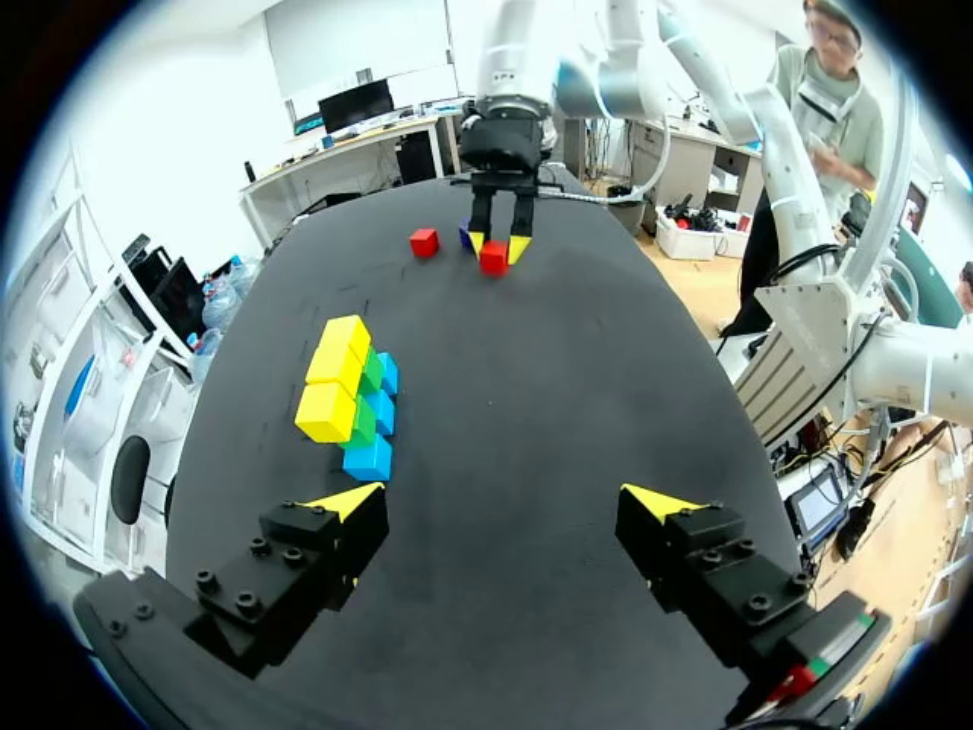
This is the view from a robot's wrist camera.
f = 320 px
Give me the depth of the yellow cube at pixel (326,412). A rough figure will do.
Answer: 18 centimetres
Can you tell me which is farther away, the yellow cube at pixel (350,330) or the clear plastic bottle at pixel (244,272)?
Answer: The clear plastic bottle
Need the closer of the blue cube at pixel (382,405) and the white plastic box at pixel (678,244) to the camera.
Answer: The blue cube
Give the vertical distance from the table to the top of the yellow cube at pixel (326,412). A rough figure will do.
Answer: 9 centimetres
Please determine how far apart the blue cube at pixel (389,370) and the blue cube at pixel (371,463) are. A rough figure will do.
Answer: 10 centimetres
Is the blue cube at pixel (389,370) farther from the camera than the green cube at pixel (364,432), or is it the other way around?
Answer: The blue cube
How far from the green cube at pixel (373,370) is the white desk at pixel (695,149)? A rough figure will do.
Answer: 208 centimetres
